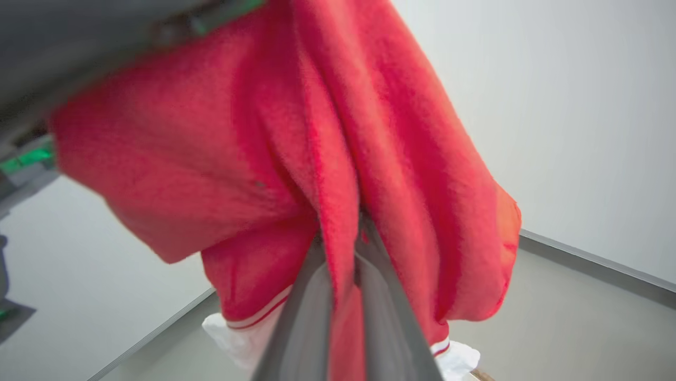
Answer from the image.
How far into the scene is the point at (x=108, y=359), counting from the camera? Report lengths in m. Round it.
0.46 m
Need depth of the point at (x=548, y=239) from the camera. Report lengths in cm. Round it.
57 cm
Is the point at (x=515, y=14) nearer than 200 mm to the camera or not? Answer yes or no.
no
